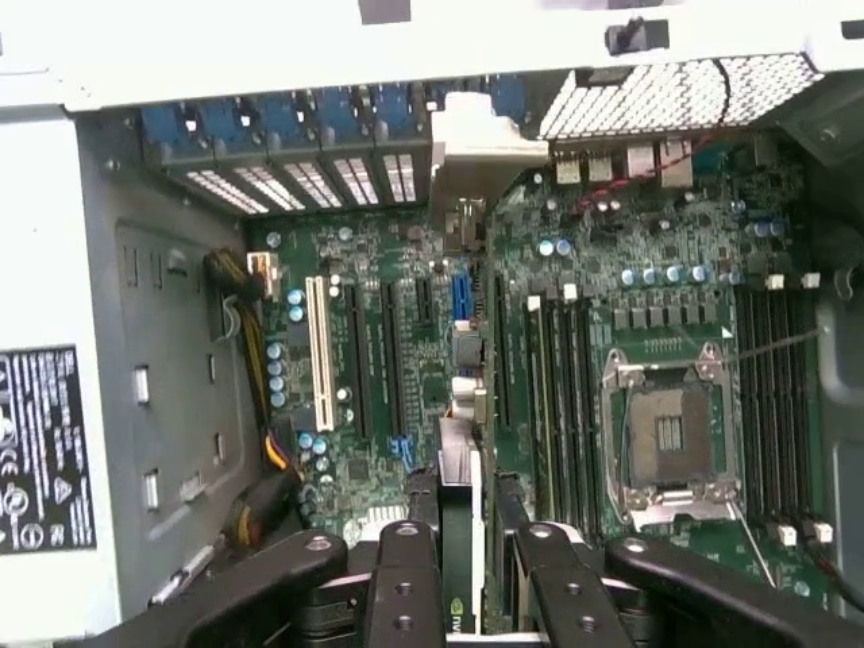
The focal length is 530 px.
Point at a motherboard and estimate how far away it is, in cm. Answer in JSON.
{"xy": [643, 309], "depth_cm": 30.2}
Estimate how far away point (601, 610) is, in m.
0.077
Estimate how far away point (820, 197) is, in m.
0.296
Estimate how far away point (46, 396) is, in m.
0.163
